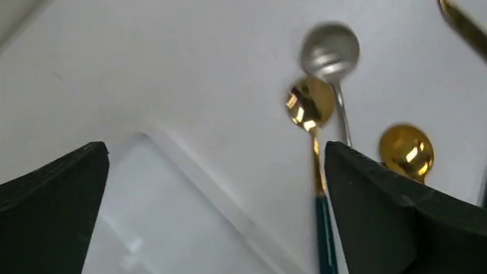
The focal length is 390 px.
(1) If the green handle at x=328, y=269 were slid straight toward the gold spoon at x=406, y=149, would it move right or left across the image?
Solution: right
(2) From the viewpoint of someone looking back toward the camera, is the gold spoon at x=406, y=149 right of the silver spoon at x=330, y=49?
Solution: no
(3) To get the green handle farther from the gripper, should someone slide it left or right in the camera image?
Solution: right
